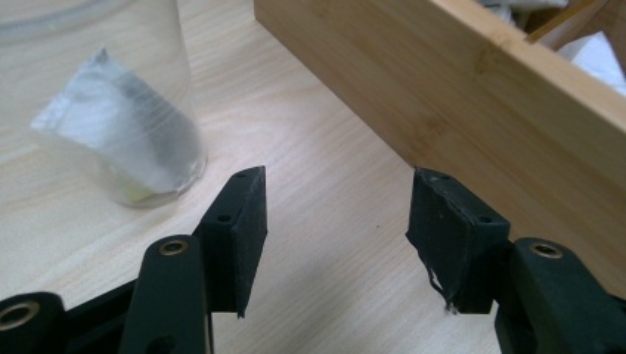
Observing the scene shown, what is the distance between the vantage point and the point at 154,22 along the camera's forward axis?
0.260 feet

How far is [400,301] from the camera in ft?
0.427

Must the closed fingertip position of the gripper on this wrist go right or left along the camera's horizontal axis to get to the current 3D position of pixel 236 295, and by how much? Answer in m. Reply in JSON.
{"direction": "left", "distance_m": 0.027}

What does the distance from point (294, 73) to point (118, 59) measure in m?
0.124

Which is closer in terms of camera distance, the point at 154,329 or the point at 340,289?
the point at 154,329

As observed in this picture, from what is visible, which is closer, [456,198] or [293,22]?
[456,198]

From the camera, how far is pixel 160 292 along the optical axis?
0.055 meters

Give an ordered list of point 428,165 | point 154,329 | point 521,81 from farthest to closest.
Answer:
point 428,165 → point 521,81 → point 154,329

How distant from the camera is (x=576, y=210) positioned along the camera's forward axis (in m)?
0.106

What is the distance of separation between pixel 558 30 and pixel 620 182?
5.5cm

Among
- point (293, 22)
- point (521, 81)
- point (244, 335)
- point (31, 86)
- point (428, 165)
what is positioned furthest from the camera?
point (293, 22)

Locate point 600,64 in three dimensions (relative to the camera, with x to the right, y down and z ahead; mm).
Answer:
(107, -42, 119)

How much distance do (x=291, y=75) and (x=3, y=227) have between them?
6.01 inches

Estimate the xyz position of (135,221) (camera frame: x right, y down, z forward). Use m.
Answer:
(-0.077, 0.019, 0.138)

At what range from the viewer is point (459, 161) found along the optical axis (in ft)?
0.446

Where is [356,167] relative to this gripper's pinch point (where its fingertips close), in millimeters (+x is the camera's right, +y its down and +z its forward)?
(12, -12, 47)

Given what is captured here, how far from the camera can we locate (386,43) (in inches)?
5.28

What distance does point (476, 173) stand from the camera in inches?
5.20

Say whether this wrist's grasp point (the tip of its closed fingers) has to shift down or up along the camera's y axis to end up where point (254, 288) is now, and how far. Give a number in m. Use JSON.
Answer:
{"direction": "down", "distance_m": 0.037}

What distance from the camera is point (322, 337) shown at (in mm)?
122

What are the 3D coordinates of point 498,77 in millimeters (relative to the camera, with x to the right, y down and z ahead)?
(60, -33, 104)

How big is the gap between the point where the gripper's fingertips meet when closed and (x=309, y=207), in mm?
37

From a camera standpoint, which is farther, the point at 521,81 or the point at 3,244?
the point at 3,244

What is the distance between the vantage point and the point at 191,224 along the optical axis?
140 millimetres

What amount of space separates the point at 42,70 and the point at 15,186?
11.1 centimetres

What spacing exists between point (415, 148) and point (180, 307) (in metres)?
0.128

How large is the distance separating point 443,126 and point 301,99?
3.16 inches
